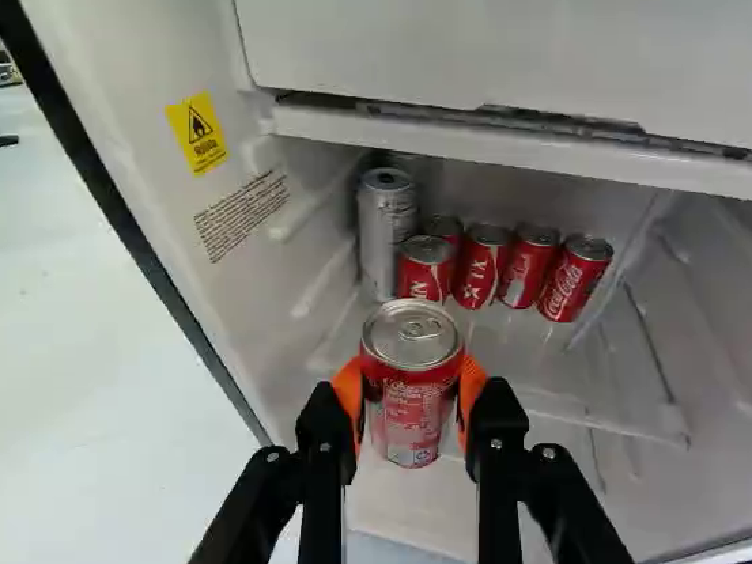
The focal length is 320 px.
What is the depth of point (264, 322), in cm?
25.8
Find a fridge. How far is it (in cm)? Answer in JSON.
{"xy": [645, 113], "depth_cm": 15.1}
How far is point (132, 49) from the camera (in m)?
0.126
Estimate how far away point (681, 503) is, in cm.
30.9
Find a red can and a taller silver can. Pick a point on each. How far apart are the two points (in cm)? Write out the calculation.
Red can: pixel (584, 260), depth: about 35.3 cm
Taller silver can: pixel (388, 204), depth: about 33.4 cm
Gap in the image plane: about 21.9 cm
Depth gap = 35.3 - 33.4 = 1.9 cm
Total distance = sqrt(gap in the image plane^2 + depth gap^2) = sqrt(21.9^2 + 1.9^2) = 22.0 cm
